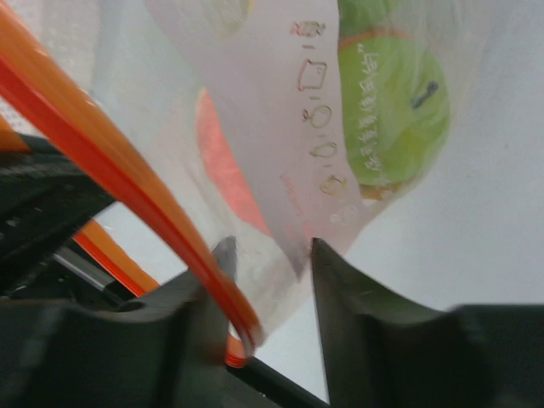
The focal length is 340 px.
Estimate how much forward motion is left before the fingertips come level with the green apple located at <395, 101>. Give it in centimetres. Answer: 13.5
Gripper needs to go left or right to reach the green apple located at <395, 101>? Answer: right
